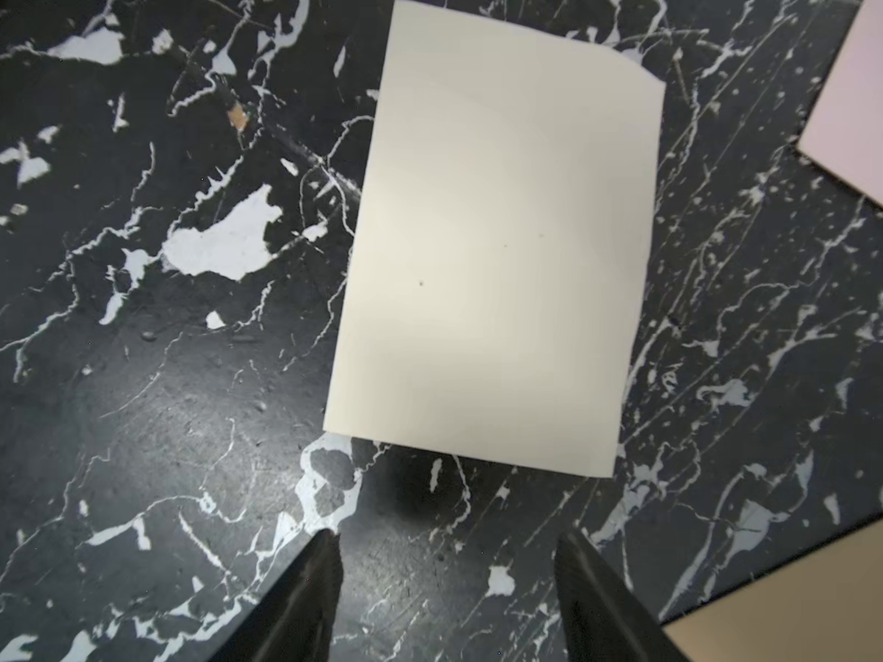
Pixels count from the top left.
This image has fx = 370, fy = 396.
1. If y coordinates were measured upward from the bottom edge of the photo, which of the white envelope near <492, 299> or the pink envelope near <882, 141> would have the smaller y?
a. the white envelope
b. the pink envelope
a
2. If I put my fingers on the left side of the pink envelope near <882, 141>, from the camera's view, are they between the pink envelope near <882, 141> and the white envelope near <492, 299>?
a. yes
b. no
a
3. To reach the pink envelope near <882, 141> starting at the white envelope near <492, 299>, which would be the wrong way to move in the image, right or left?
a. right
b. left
b
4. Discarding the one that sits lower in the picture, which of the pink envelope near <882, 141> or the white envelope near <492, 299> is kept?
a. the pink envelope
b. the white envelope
a
